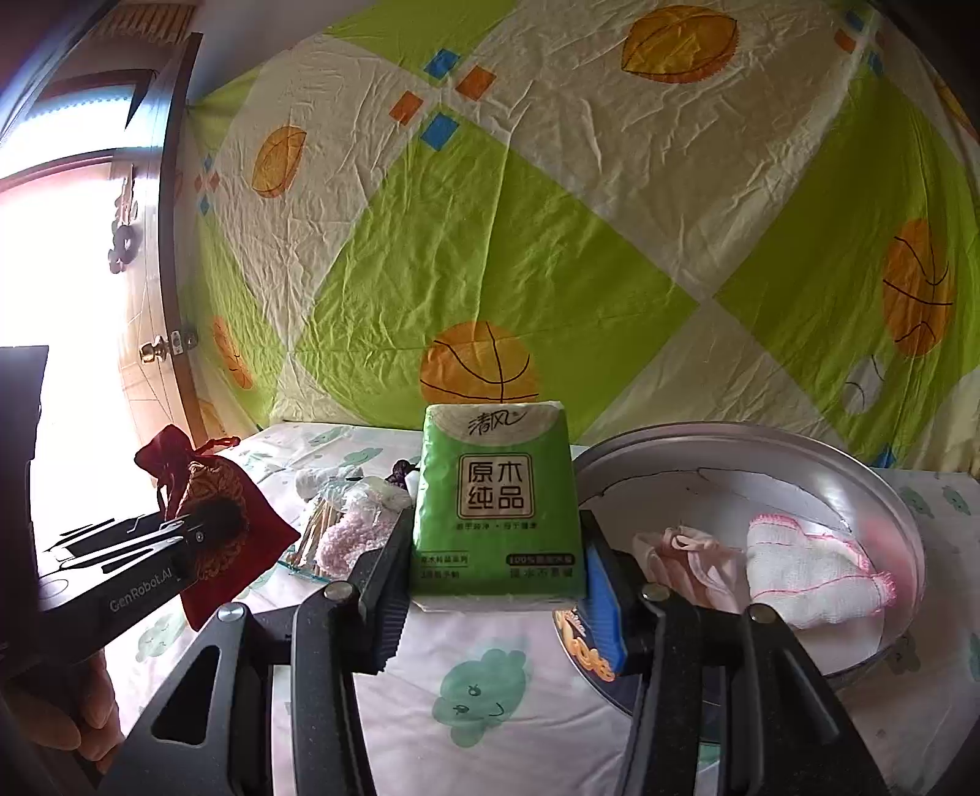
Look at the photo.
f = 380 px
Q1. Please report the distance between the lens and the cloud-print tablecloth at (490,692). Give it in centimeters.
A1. 16.5

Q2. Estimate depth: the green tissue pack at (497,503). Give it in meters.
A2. 0.106

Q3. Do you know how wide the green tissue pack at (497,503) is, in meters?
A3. 0.047

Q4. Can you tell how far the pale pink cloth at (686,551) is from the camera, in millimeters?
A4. 209

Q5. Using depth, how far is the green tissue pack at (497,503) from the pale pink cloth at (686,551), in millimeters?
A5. 171

